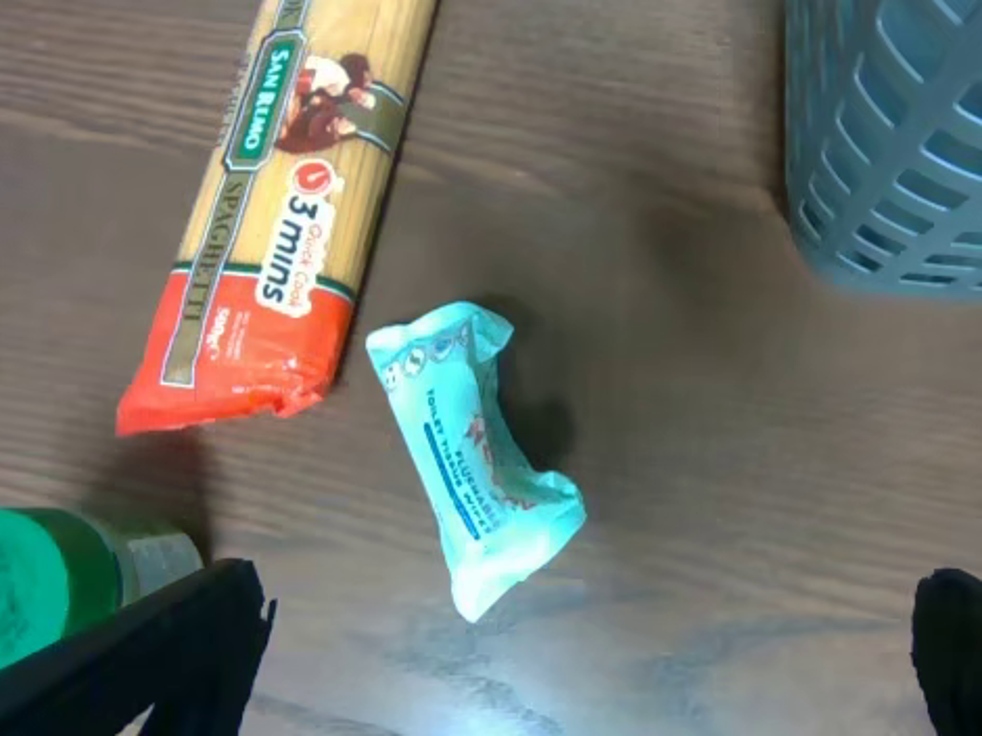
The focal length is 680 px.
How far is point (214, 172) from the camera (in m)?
0.322
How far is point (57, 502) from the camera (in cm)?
30.3
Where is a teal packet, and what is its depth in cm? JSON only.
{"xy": [510, 515], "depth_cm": 24.6}
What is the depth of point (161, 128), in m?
0.354
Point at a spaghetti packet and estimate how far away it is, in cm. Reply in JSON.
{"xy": [251, 325], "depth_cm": 29.2}
